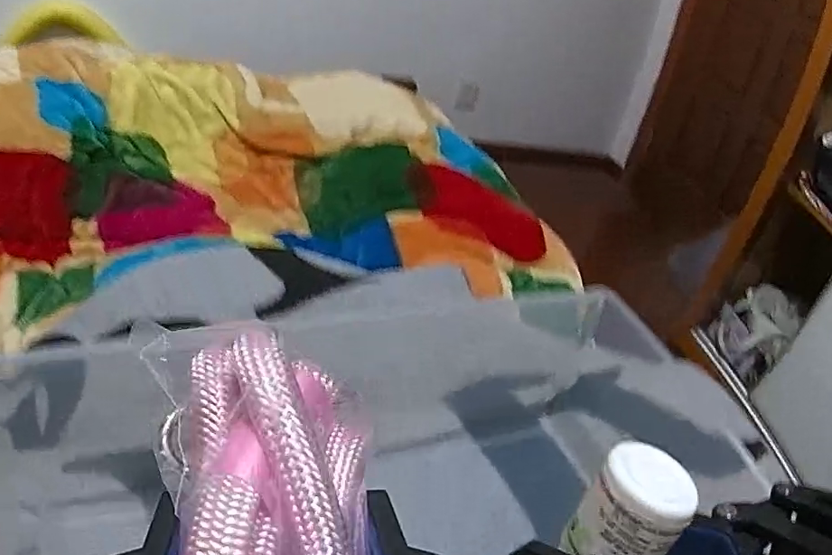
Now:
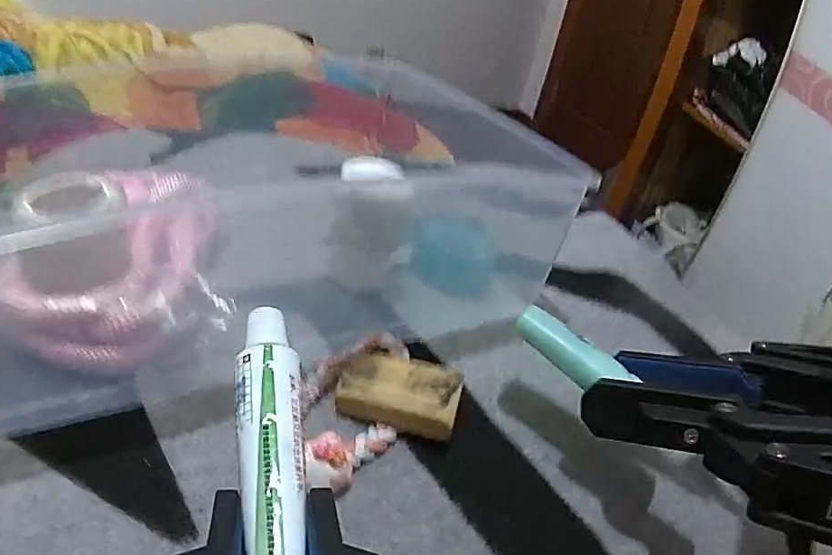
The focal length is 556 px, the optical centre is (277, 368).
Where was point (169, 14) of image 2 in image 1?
[256, 33]
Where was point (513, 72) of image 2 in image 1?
[606, 118]
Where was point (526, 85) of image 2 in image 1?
[618, 132]
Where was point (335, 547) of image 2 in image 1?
on the gripper
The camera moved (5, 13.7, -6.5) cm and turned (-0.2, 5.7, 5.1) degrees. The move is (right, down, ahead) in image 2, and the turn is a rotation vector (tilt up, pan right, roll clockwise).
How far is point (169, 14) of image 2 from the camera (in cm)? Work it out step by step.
Match in image 1: (256, 33)
Lens distortion: too large to triangulate
Depth by eye ~ 142.8 cm
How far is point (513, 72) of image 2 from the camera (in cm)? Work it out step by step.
Match in image 1: (606, 118)
Lens distortion: too large to triangulate
Depth by eye ~ 207.1 cm
